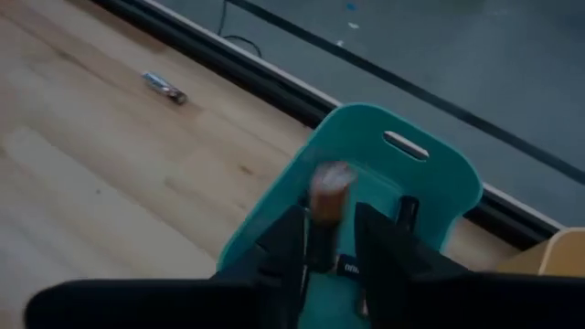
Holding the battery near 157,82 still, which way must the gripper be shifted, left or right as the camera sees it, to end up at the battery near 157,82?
left
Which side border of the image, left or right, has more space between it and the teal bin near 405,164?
left
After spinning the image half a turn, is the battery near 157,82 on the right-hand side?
yes
